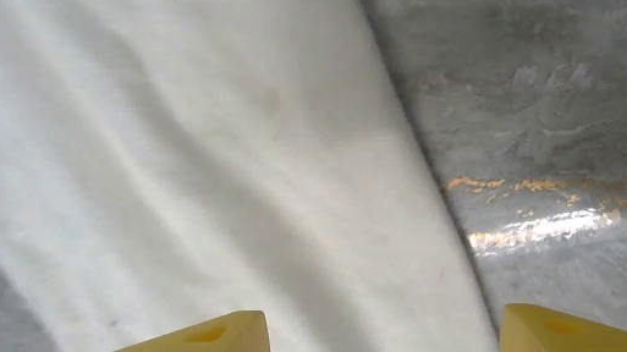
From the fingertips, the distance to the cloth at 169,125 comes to 103 mm.
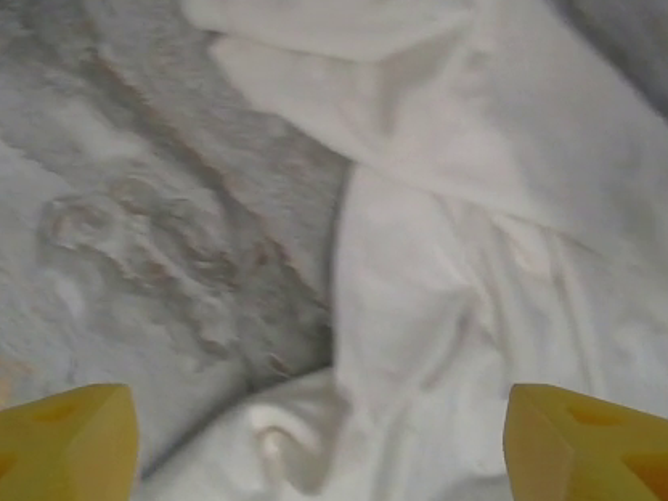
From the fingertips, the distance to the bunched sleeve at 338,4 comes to 220 mm.
